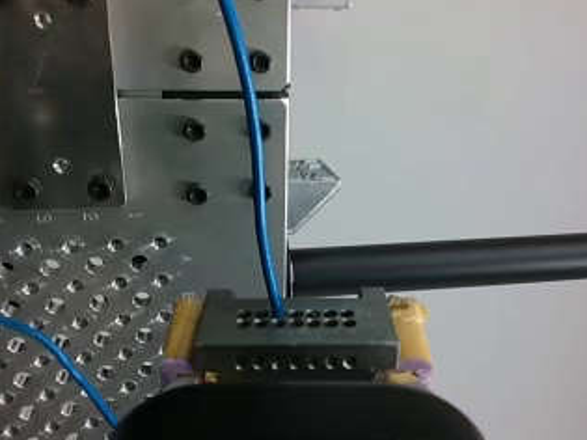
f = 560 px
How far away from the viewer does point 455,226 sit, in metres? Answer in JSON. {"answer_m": 0.34}
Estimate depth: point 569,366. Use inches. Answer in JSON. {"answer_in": 16}
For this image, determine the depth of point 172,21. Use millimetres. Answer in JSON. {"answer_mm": 241}
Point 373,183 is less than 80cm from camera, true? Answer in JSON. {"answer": true}
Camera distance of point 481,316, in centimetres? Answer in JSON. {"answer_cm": 38}
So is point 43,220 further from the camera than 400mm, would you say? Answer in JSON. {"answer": false}
